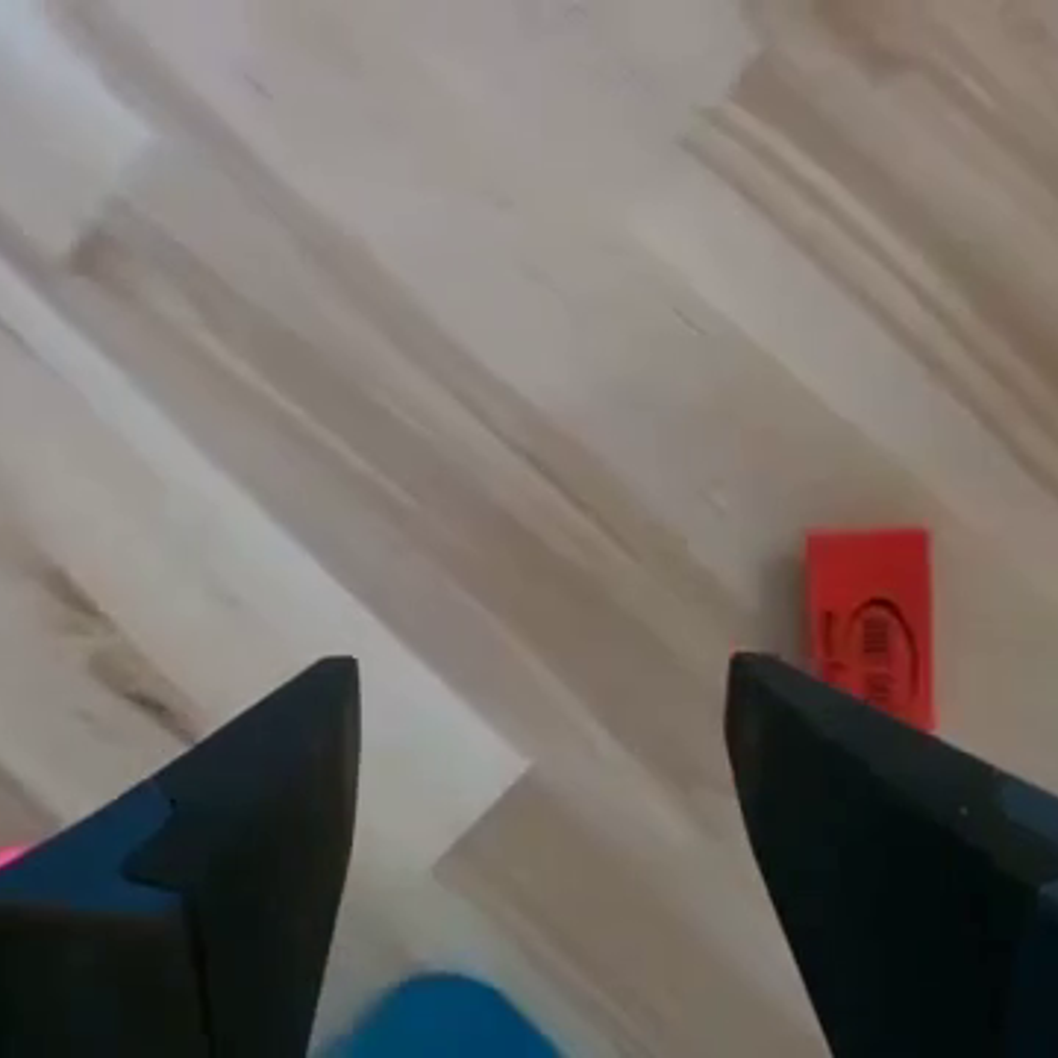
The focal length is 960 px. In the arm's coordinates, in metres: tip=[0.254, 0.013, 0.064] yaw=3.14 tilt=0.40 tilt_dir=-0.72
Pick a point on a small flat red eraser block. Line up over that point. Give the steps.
Small flat red eraser block: pixel (865, 621)
Where the gripper would land: (640, 592)
Offset right in the image ≈ 0.040 m
Offset up in the image ≈ -0.003 m
Image right, in the arm's axes = (cos(yaw), sin(yaw)) = (cos(3.14), sin(3.14)) = (-1.000, 0.002)
Image up, in the arm's axes = (-sin(yaw), cos(yaw)) = (-0.002, -1.000)
Move = offset right * image right + offset up * image up = 0.040 * (-1.000, 0.002) + (-0.003) * (-0.002, -1.000) = (-0.040, 0.003) m
Goal = tip + move = (0.254, 0.013) + (-0.040, 0.003) = (0.214, 0.016) m
Distance to move = sqrt((-0.040)^2 + 0.003^2) = 0.040 m
Lined up before moving (within 0.02 m)? 0.040 >= 0.02, so no
